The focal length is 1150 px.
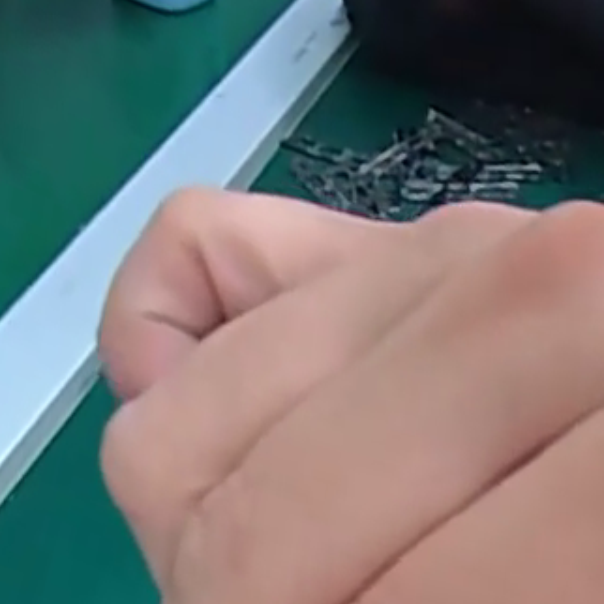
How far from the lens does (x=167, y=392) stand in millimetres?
127

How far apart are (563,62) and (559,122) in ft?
0.09

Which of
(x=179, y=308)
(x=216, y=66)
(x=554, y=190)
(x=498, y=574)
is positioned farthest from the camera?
(x=216, y=66)

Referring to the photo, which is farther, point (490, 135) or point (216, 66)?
point (216, 66)

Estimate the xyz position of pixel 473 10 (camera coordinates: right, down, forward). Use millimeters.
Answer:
(67, -115, 452)

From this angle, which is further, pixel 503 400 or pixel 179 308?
pixel 179 308

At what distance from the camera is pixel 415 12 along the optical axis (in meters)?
0.47

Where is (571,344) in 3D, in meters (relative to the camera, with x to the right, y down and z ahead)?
(0.025, 0.004, 0.107)

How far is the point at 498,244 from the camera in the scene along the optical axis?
12.1cm

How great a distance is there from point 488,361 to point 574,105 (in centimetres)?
36.2

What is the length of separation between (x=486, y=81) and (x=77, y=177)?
1.310 feet

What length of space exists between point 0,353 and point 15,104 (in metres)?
0.60

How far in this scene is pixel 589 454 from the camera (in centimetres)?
10.1

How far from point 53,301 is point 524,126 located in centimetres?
20.2

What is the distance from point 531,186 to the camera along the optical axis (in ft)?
1.44

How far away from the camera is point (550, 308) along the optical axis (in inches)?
4.32

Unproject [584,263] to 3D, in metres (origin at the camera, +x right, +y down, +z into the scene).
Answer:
(0.027, -0.004, 0.111)

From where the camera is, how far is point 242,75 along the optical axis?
1.634 ft

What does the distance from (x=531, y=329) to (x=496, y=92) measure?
377 millimetres

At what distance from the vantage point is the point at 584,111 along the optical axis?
452 mm

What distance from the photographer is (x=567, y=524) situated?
3.91 inches

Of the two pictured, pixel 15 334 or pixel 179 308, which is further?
pixel 15 334

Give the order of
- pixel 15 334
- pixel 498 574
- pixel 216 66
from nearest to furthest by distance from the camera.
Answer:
pixel 498 574 → pixel 15 334 → pixel 216 66
